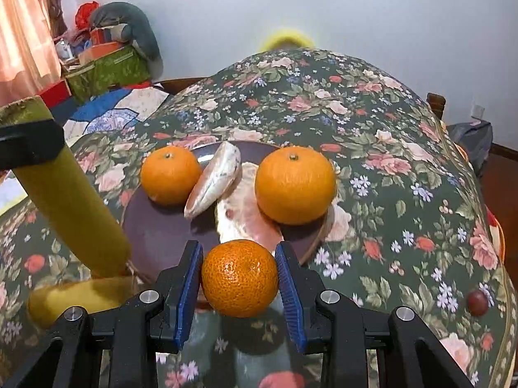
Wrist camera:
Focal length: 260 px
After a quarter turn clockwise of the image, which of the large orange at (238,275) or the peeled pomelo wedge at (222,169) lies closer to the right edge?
the peeled pomelo wedge

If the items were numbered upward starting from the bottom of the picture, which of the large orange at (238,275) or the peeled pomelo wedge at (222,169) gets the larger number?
the peeled pomelo wedge

